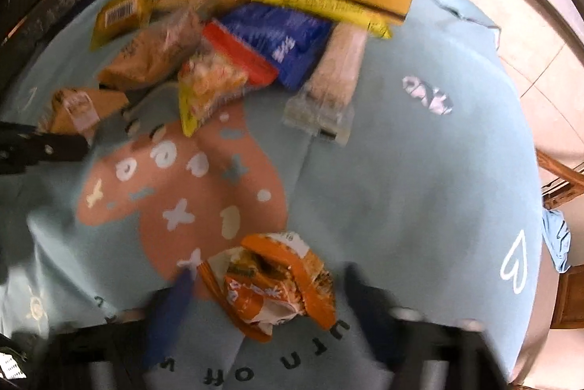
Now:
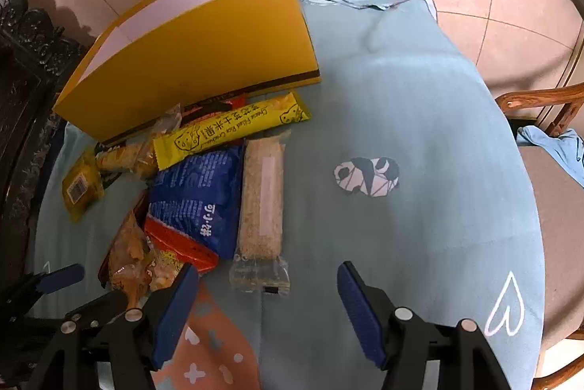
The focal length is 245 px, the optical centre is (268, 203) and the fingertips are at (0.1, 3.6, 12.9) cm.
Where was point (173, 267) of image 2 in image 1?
[223, 67]
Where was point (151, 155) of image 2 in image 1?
out of view
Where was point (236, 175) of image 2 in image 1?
[318, 38]
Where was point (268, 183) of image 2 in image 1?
[356, 49]
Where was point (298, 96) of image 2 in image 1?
[385, 21]
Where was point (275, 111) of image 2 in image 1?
[367, 18]
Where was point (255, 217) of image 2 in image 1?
[338, 63]
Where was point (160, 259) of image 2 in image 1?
[209, 57]
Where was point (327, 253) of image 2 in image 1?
[386, 127]
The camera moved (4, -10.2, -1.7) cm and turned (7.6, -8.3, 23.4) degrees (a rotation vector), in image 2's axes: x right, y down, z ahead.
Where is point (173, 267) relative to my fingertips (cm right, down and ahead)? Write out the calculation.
Match in image 1: (223, 67)
Lens distortion: too large to triangulate
Estimated depth ~ 17.0 cm
Right of the camera ~ -7.2 cm
Down from the camera ~ 4.8 cm
From the fingertips = (right, down, depth) - fingertips = (-7.2, 4.8, 17.0) - (0.1, 3.6, 12.9) = (-7.3, 1.2, 4.1) cm
If I closed now, would that point be between the fingertips? no
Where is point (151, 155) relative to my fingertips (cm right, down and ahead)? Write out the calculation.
Match in image 1: out of view, so can't triangulate
Estimated depth ~ 20.6 cm
Right of the camera ~ -10.9 cm
Down from the camera ~ -4.4 cm
From the fingertips = (right, down, depth) - fingertips = (-10.9, -4.4, 20.6) - (0.1, 3.6, 12.9) = (-11.0, -8.0, 7.7) cm
If I closed now, would that point be between the fingertips? no
